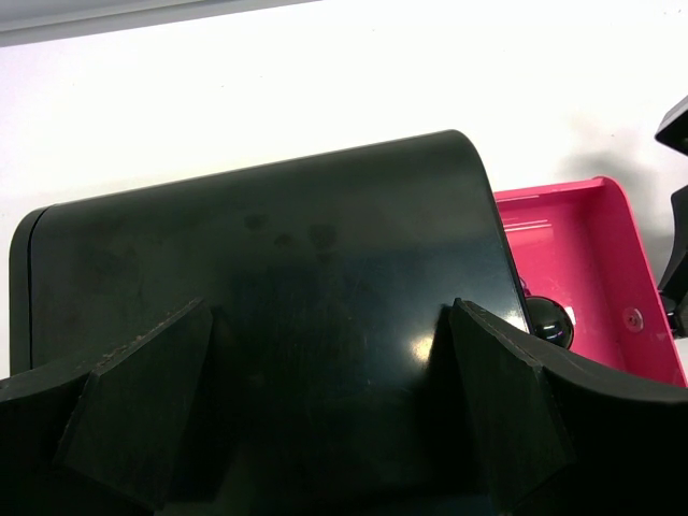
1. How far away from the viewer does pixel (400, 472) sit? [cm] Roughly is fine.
14 centimetres or so.
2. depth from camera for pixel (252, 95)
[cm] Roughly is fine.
I'd estimate 38 centimetres.
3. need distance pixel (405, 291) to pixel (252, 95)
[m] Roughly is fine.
Around 0.30 metres, point to point.
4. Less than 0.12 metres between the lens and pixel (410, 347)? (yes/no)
No.
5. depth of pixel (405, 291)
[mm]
It's about 157 millimetres away.
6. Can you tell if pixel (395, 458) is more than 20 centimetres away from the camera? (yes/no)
No.
